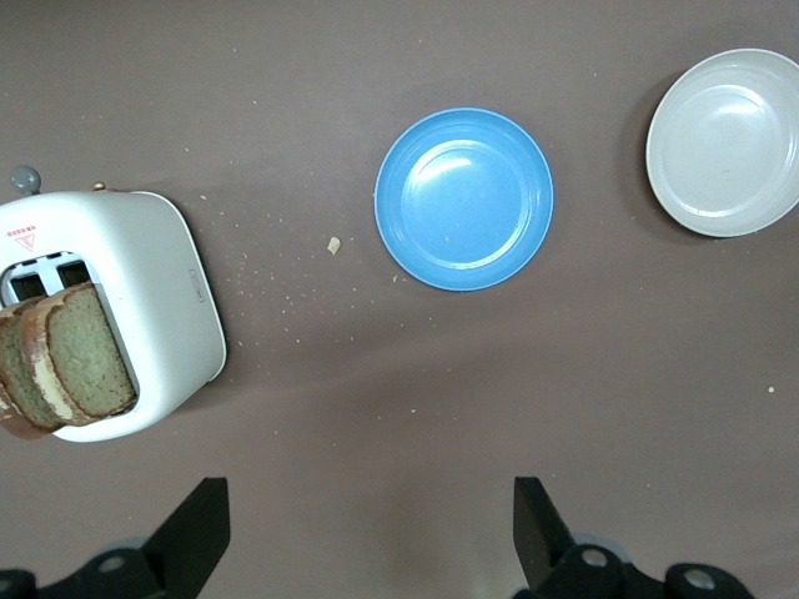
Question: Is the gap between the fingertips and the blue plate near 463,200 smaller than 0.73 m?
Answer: Yep.

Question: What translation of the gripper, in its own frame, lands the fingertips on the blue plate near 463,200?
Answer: Right by 0.078 m / up by 0.146 m / forward by 0.400 m.

